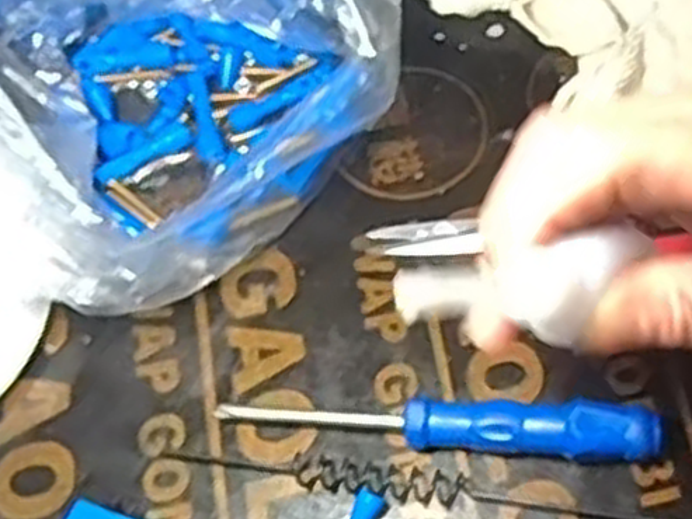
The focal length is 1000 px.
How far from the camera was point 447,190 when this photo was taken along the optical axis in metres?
0.40

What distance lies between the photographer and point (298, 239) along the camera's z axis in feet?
1.33

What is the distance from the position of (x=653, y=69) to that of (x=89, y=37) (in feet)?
0.75

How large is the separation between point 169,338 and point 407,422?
0.10 metres

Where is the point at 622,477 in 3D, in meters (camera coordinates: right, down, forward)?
(0.096, 0.076, 0.336)

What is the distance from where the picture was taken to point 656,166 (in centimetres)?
23.1

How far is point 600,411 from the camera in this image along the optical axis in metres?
0.33

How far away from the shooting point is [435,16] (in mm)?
434

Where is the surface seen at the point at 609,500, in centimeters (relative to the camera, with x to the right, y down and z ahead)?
(9.0, 8.4, 33.3)

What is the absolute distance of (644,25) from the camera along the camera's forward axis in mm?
397

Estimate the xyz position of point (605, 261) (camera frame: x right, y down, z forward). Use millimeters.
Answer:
(64, 0, 243)

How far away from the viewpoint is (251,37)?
1.441ft

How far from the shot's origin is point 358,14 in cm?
38.1

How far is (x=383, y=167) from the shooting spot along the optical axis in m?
0.41

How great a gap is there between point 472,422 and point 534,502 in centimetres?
3.5

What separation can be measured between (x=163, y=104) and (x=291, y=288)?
9.5 centimetres

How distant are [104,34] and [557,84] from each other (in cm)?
18.4
